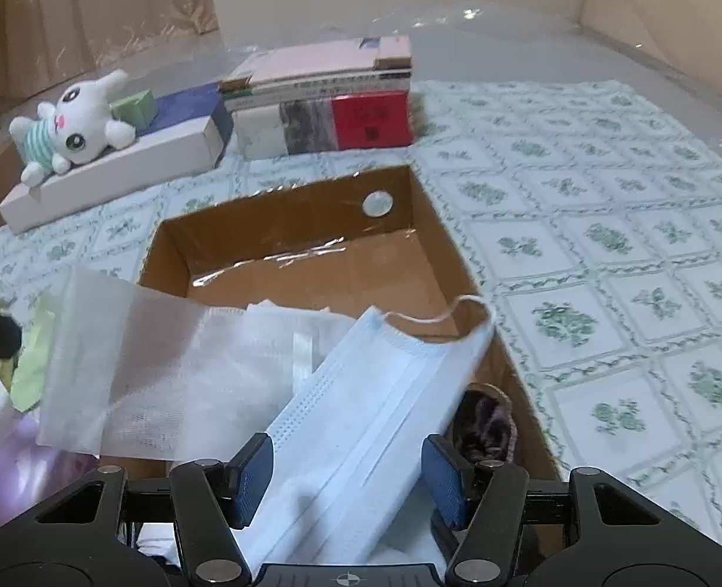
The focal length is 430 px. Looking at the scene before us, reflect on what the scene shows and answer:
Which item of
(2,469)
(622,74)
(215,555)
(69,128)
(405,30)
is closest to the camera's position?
(215,555)

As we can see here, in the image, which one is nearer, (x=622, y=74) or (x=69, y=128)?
(x=69, y=128)

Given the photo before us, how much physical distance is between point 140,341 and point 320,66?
1.366ft

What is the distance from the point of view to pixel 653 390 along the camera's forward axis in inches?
10.15

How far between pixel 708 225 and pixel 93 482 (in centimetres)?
57.0

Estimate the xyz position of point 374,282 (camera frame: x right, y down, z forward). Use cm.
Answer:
(1.1, -0.8, 34.7)

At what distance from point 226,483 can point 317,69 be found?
505mm

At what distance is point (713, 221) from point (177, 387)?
0.56m

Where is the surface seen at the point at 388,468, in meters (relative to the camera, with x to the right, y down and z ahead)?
(0.012, 0.074, 0.179)

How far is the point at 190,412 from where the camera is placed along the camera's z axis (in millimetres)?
216

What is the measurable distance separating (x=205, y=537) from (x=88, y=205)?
0.61 m

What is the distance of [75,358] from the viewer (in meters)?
0.19

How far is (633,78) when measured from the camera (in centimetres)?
77.5

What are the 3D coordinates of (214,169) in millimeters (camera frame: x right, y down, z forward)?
(-187, -164, 536)

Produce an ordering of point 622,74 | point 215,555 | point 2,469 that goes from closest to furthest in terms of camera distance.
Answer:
point 215,555 → point 2,469 → point 622,74

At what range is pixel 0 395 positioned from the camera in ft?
0.65

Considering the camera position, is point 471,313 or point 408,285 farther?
point 408,285

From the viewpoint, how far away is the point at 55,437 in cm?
17.6

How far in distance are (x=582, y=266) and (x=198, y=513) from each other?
0.36 metres

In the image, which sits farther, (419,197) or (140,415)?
(419,197)

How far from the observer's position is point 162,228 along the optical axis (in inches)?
13.35

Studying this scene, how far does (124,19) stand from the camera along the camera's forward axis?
1.57m

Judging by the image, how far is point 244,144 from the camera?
1.761 ft
